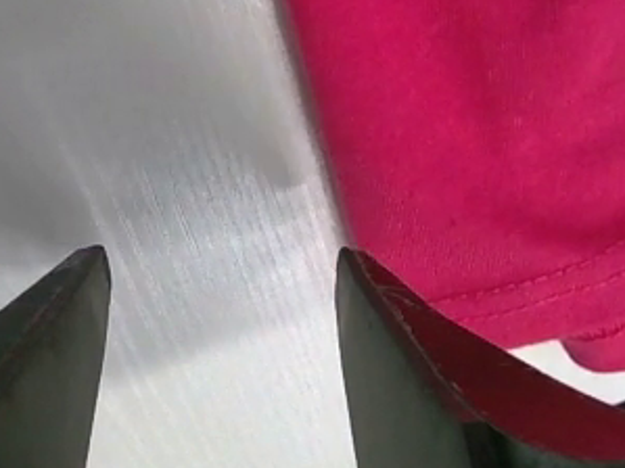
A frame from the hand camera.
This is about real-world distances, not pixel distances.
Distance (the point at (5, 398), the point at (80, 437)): 4 cm
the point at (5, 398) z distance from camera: 8 cm
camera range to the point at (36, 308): 11 cm
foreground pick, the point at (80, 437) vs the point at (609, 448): the point at (609, 448)
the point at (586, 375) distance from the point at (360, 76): 12 cm
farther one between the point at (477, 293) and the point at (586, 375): the point at (586, 375)
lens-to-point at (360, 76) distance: 14 cm
